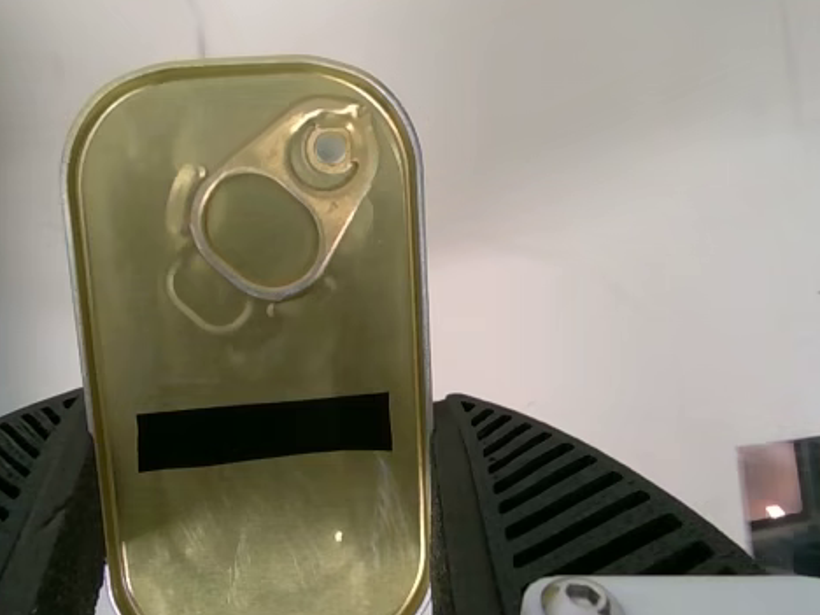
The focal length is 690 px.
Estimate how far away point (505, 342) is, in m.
0.271
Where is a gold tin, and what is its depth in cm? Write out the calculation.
Location: (263, 544)
Endpoints: (83, 372), (427, 355)
Span in pixels = √((427 - 83)² + (372 - 355)²) = 344 px
Actual span ≈ 5.6 cm
Distance = focal length · actual span / span in pixels = 690 · 5.6 / 344 = 11.2 cm
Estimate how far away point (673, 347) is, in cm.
27.1
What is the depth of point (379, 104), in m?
0.107
